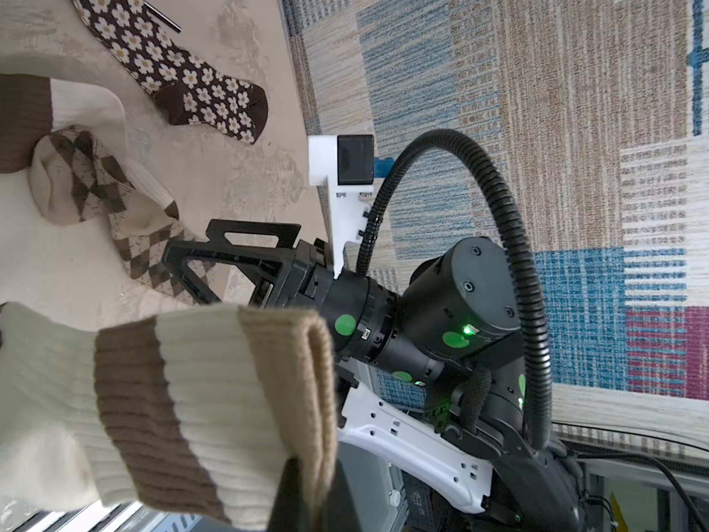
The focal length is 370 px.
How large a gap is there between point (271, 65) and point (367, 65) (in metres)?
0.16

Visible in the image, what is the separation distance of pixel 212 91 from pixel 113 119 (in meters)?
0.14

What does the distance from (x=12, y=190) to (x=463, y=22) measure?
0.57 m

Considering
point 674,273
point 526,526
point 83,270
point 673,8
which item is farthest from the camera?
point 674,273

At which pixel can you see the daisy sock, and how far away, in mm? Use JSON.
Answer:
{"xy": [160, 57], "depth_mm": 410}

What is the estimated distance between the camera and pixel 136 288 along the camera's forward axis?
37.7 cm

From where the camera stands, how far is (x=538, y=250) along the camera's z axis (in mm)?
582

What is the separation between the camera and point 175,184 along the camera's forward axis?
0.42m

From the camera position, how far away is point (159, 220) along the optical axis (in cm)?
36.7

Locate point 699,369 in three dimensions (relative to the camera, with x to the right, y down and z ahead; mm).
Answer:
(465, 132, 536)

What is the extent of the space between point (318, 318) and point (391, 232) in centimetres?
61.8

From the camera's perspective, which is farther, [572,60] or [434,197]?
[434,197]

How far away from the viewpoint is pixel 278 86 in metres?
0.59

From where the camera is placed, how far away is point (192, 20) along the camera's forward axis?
453 mm

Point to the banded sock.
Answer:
[137, 406]

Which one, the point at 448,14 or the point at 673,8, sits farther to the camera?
the point at 448,14

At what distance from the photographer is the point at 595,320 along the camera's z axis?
1.883 feet

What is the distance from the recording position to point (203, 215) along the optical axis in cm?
45.2

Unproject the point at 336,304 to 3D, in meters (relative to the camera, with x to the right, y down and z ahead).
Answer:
(-0.013, 0.024, 0.241)
